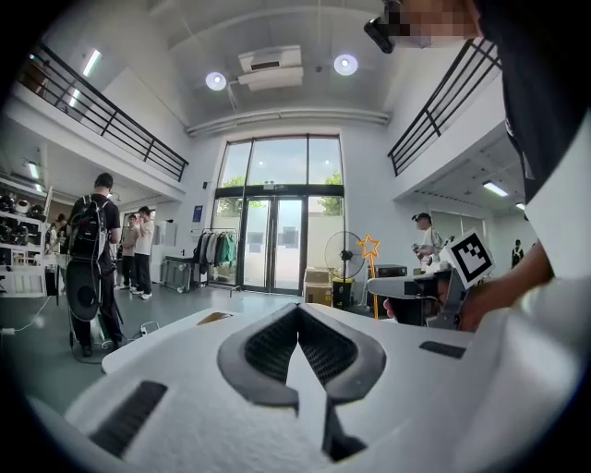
### What's the camera depth reading for the star seen at 369,246? Round it.
The star seen at 369,246 appears at a camera distance of 3.1 m.

### How far is the point at 185,278 from me, looking through this camera? Round it.
Judging by eye, the point at 185,278 is 2.7 m from the camera.

### what depth is the point at 338,262 at
Round it.
The image puts the point at 338,262 at a depth of 2.6 m.

### Where along the depth axis is the point at 414,203, counting from the camera? Round it.
In camera coordinates, the point at 414,203 has a depth of 3.1 m.

### Estimate depth: the point at 293,140. Round it.
Along the camera's viewing axis, the point at 293,140 is 3.9 m out.

